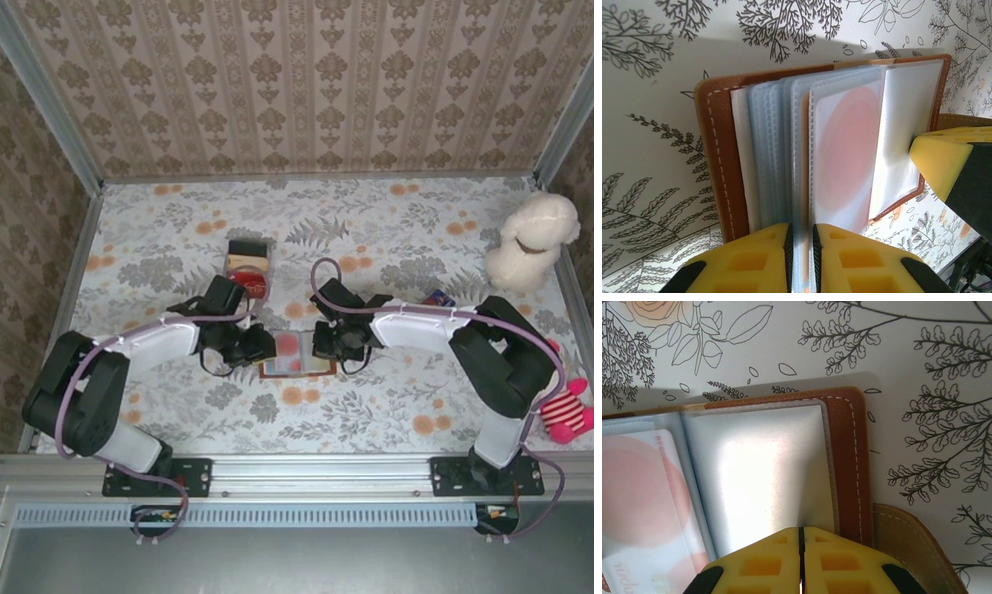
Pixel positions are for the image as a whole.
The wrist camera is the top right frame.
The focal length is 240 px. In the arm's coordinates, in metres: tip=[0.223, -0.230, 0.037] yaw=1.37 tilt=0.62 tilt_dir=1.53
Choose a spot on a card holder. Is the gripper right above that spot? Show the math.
Card holder: pixel (715, 152)
Going straight down, the gripper lands at: (799, 229)
Offset right in the picture ≈ -0.025 m
Offset up in the picture ≈ 0.036 m
Picture right, in the arm's axes = (cos(yaw), sin(yaw)) = (cos(1.37), sin(1.37)) = (0.199, 0.980)
Picture up, in the arm's axes = (-sin(yaw), cos(yaw)) = (-0.980, 0.199)
Move = offset right * picture right + offset up * picture up = -0.025 * (0.199, 0.980) + 0.036 * (-0.980, 0.199) = (-0.040, -0.017) m
Target = tip + move = (0.223, -0.230) + (-0.040, -0.017) = (0.183, -0.247) m
Distance to move = sqrt((-0.040)^2 + (-0.017)^2) = 0.043 m
Lined up (within 0.02 m)? 0.043 >= 0.02, so no
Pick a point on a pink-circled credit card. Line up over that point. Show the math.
Pink-circled credit card: pixel (845, 158)
Going straight down, the gripper lands at: (799, 229)
Offset right in the picture ≈ 0.027 m
Offset up in the picture ≈ 0.024 m
Picture right, in the arm's axes = (cos(yaw), sin(yaw)) = (cos(1.37), sin(1.37)) = (0.199, 0.980)
Picture up, in the arm's axes = (-sin(yaw), cos(yaw)) = (-0.980, 0.199)
Move = offset right * picture right + offset up * picture up = 0.027 * (0.199, 0.980) + 0.024 * (-0.980, 0.199) = (-0.018, 0.031) m
Target = tip + move = (0.223, -0.230) + (-0.018, 0.031) = (0.205, -0.199) m
Distance to move = sqrt((-0.018)^2 + 0.031^2) = 0.036 m
Lined up before moving (within 0.02 m)? 0.036 >= 0.02, so no
